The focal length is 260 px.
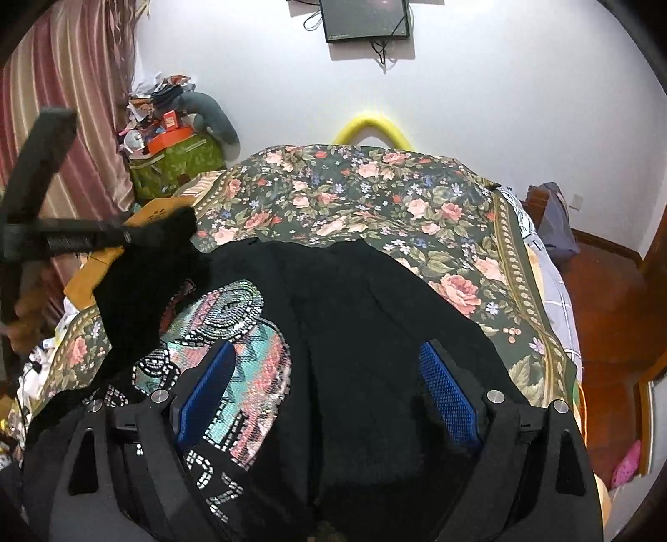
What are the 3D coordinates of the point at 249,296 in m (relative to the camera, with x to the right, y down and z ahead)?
(-0.070, 0.018, 0.229)

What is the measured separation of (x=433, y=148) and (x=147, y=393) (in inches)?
55.74

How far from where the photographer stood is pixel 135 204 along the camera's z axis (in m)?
1.391

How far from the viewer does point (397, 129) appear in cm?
112.3

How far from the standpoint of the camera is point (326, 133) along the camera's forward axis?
4.157ft

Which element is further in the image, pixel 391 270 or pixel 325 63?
pixel 325 63

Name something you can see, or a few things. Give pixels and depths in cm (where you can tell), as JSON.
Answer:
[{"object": "yellow tube", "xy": [372, 122], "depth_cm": 112.4}, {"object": "floral bedspread", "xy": [354, 192], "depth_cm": 54.8}, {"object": "black T-shirt", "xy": [375, 300], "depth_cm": 22.2}, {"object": "wooden floor", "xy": [605, 300]}, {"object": "striped curtain", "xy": [71, 104]}]

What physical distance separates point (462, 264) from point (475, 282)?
1.34 inches

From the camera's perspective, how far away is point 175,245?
0.220 m

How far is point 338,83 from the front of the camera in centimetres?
104.0

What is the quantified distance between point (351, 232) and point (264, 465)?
292 millimetres

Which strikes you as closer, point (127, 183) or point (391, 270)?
point (391, 270)

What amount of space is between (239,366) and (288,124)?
1.458 m

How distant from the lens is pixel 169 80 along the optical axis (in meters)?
1.118

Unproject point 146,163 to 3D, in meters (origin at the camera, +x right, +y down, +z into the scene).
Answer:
(-1.108, -0.700, 1.201)

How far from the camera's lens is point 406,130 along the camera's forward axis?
1.114 meters

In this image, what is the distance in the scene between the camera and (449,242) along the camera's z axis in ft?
1.240
